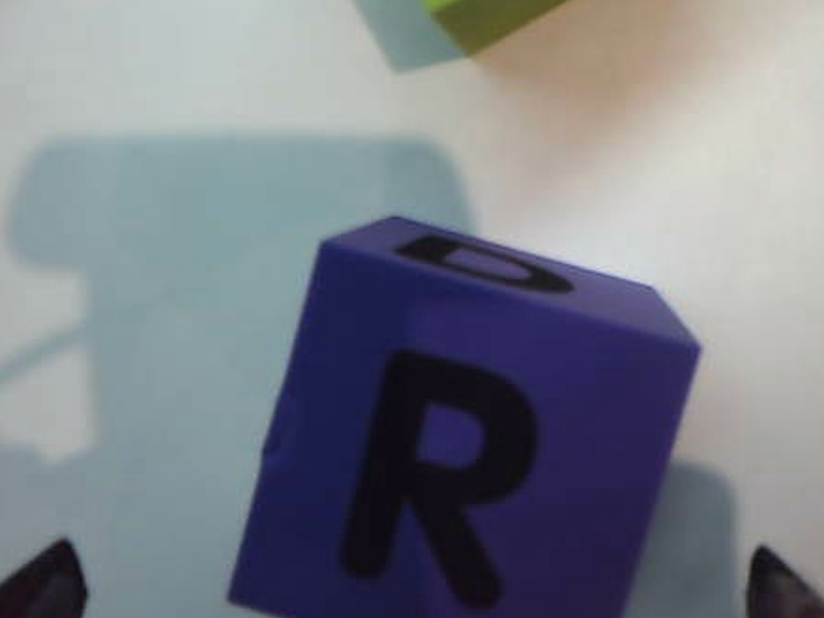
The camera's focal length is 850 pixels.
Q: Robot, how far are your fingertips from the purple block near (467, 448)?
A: About 22 millimeters straight-line.
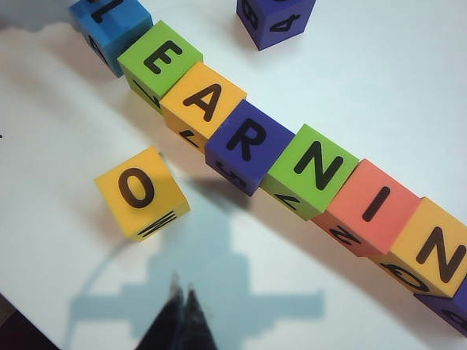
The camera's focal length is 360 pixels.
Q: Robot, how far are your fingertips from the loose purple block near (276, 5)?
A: About 269 millimeters straight-line.
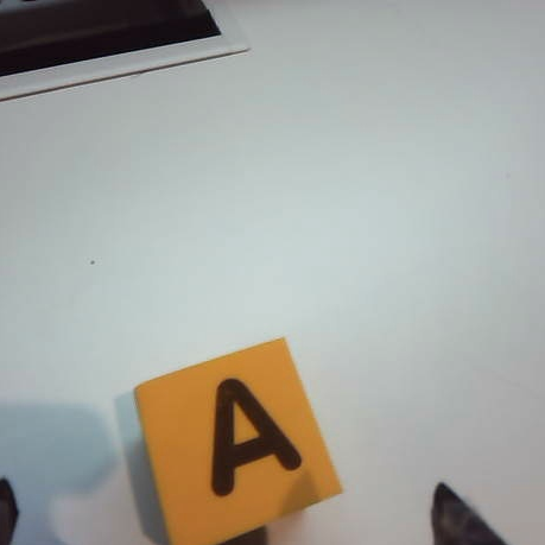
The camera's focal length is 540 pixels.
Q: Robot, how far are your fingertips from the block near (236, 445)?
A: About 60 millimeters straight-line.
